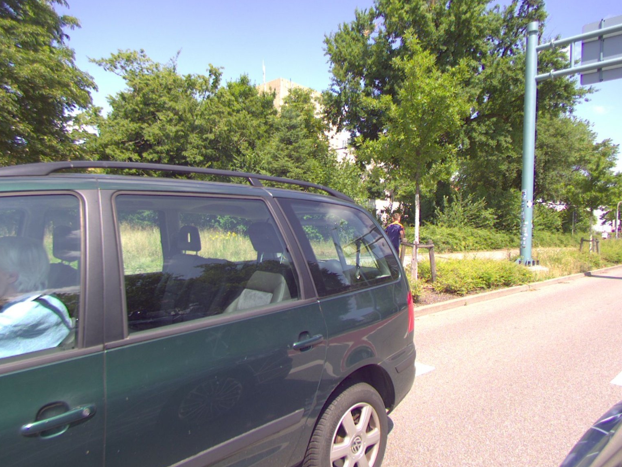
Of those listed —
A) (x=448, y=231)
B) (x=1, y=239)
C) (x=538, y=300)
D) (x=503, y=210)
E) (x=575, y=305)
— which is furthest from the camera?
(x=503, y=210)

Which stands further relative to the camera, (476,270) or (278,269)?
(476,270)

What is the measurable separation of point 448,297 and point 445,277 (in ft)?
1.67

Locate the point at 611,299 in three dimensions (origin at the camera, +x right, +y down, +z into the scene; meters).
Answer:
(6.56, 1.39, 9.40)

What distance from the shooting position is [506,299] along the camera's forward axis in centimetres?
908

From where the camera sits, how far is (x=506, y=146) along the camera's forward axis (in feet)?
80.9

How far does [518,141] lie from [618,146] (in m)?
17.5

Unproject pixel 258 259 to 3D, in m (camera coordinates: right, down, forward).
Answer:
(-0.48, 0.22, 3.63)

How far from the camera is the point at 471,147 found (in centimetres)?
2745

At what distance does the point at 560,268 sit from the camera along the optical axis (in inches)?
534

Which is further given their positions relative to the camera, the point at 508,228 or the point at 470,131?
the point at 508,228

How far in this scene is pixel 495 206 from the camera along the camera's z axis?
26.1 m

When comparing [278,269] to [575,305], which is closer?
[278,269]

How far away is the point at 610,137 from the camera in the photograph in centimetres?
3661

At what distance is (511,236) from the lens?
1045 inches

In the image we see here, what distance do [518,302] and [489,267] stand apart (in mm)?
1566

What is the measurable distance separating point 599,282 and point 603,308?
508 cm

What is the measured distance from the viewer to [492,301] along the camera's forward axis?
8830 mm

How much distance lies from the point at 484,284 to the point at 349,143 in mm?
4472

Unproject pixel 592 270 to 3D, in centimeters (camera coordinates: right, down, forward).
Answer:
(980, 125, 1489)

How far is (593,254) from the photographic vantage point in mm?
17009

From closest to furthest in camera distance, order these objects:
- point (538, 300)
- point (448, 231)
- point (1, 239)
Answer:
point (1, 239)
point (538, 300)
point (448, 231)

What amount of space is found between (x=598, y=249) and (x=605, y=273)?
364 centimetres
